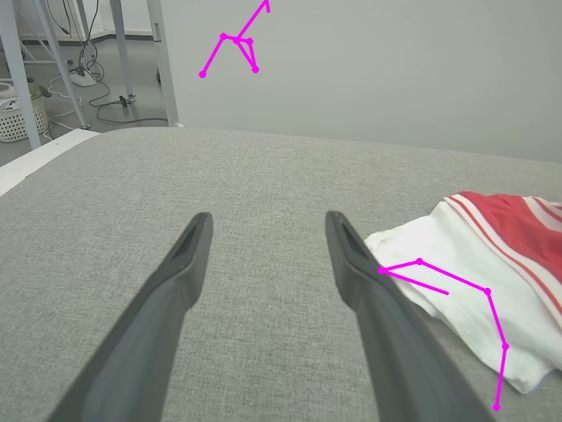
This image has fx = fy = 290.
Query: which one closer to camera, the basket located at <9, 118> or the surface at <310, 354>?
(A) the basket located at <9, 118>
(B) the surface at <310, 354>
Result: B
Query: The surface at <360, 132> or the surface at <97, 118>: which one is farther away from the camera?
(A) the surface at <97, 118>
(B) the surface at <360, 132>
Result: A
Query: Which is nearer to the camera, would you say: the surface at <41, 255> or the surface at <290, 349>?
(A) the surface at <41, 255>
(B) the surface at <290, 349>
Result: B
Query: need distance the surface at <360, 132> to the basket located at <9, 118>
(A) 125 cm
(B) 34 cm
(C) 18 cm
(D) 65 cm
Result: A
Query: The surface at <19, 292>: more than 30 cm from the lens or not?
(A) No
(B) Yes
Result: A
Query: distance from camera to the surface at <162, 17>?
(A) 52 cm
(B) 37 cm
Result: A
